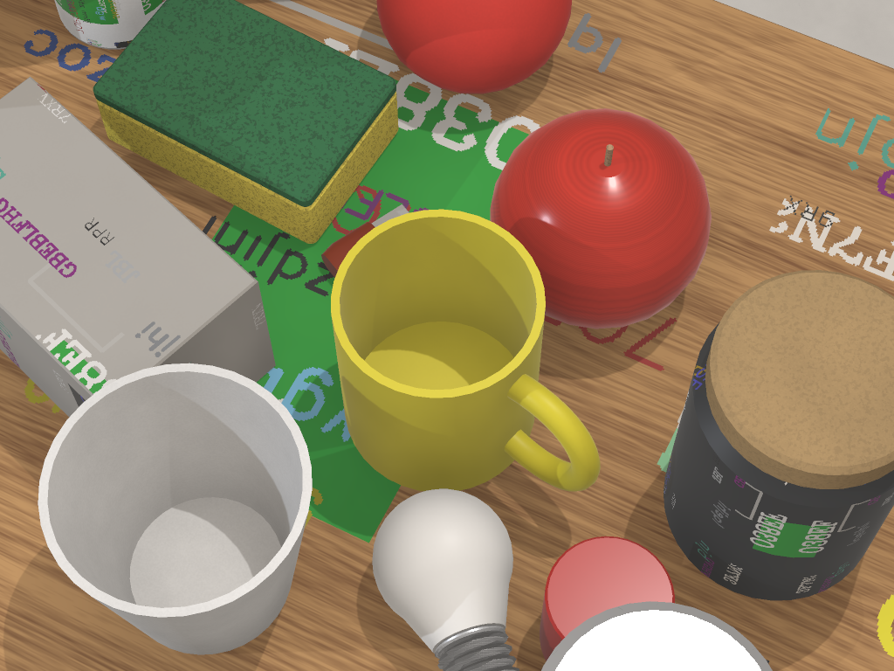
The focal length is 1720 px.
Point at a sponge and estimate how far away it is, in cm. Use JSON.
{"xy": [250, 111], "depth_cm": 67.0}
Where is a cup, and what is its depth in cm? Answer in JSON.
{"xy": [180, 503], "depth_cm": 62.7}
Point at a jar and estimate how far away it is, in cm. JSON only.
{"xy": [787, 437], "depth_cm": 51.8}
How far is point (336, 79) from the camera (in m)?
0.68
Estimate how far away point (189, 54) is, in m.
0.68
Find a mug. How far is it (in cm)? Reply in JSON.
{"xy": [447, 335], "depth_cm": 65.9}
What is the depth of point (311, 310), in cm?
66.9
